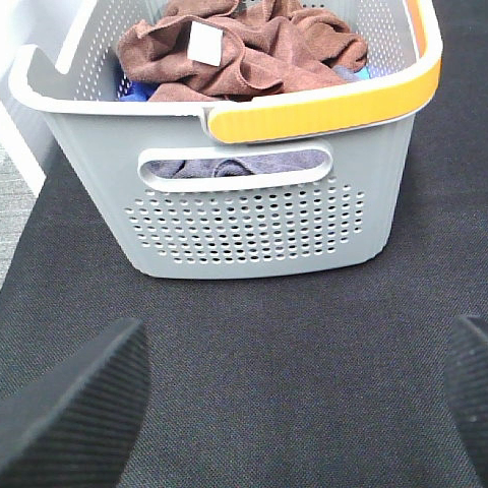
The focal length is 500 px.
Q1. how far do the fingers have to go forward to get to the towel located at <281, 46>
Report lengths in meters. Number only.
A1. 0.434

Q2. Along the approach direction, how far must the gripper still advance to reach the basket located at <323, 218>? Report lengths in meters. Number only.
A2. 0.239

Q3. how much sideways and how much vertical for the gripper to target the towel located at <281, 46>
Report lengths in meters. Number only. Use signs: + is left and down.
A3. 0.009, -0.058

